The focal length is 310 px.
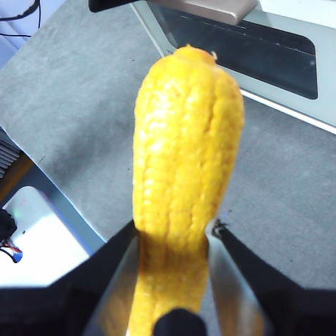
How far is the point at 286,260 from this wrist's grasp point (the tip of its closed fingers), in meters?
0.247

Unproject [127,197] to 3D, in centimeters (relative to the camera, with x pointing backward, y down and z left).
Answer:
(-45.2, 4.3, 5.8)

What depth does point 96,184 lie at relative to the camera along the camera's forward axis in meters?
0.487

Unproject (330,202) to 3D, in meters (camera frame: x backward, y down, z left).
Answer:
(-0.342, 0.037, -0.177)

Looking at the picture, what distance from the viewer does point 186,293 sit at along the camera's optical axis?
4.84 inches

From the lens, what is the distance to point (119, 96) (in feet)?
1.813

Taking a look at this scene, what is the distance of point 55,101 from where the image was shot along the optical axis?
0.623 metres

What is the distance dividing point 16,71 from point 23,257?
0.452 m

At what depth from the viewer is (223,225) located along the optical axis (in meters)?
0.122

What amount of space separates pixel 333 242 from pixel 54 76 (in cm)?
59.1

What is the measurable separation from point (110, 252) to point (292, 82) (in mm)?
294

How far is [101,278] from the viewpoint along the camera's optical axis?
8.5cm

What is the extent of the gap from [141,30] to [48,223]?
39.3 centimetres

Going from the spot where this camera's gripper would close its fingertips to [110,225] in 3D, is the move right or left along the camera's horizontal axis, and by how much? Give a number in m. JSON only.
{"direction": "left", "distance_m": 0.084}

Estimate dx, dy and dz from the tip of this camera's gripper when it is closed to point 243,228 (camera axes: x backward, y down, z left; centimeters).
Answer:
(-23.4, 4.5, -8.5)

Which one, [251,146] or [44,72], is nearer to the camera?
[251,146]

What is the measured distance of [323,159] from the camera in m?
0.364

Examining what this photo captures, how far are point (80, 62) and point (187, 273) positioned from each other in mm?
612

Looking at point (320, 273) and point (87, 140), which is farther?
point (87, 140)

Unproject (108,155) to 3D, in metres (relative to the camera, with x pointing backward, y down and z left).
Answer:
(-0.503, -0.021, 0.094)

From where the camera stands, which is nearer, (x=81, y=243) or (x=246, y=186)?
(x=246, y=186)

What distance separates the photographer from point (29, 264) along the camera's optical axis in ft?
1.567

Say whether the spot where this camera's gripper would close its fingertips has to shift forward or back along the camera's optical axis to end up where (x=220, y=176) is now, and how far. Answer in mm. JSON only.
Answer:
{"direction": "back", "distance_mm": 24}

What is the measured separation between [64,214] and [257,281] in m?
0.450

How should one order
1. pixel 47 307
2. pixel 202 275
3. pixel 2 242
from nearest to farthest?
1. pixel 47 307
2. pixel 202 275
3. pixel 2 242

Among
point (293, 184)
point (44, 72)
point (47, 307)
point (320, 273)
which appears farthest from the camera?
point (44, 72)

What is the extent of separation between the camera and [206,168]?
0.353 feet
